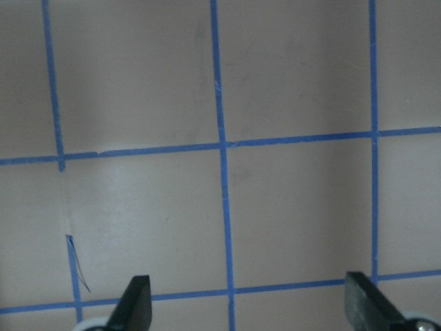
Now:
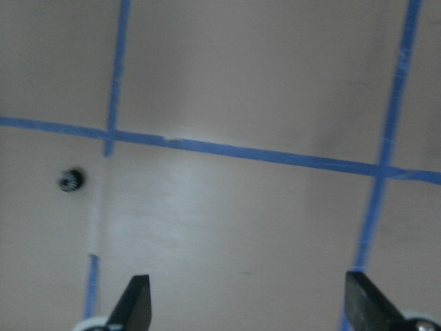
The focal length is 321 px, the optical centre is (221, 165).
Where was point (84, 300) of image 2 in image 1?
[67, 265]
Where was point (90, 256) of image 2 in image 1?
[66, 236]
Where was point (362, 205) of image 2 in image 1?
[217, 165]
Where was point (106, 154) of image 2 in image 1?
[60, 170]
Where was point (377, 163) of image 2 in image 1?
[219, 141]
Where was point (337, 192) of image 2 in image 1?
[203, 161]
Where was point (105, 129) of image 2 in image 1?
[57, 155]
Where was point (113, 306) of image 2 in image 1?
[88, 263]
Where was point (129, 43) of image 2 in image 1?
[61, 99]
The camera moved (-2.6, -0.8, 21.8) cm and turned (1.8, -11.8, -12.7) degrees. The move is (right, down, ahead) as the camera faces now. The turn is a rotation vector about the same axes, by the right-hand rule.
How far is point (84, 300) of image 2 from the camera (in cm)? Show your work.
Match in image 1: (67, 265)
Lens distortion: small
Corrected for the turn = (67, 265) rotated by (-1.8, 11.8, 12.7) degrees = (123, 241)
Parallax in y = 241 - 300 = -59 px
Pixels from centre = 241 - 165 = 76 px
Depth = (focal length · move down - pixels from centre · move ahead) / parallax = (321 · (-0.8) - 76 · 21.8) / (-59) = (-256.8 - 1656.8) / (-59) = -1913.6 / (-59) = 32.4 cm
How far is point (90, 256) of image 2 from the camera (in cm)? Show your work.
Match in image 1: (66, 236)
Lens distortion: small
Corrected for the turn = (66, 236) rotated by (-1.8, 11.8, 12.7) degrees = (128, 214)
Parallax in y = 214 - 256 = -42 px
Pixels from centre = 214 - 165 = 49 px
Depth = (focal length · move down - pixels from centre · move ahead) / parallax = (321 · (-0.8) - 49 · 21.8) / (-42) = (-256.8 - 1068.2) / (-42) = -1325 / (-42) = 31.5 cm
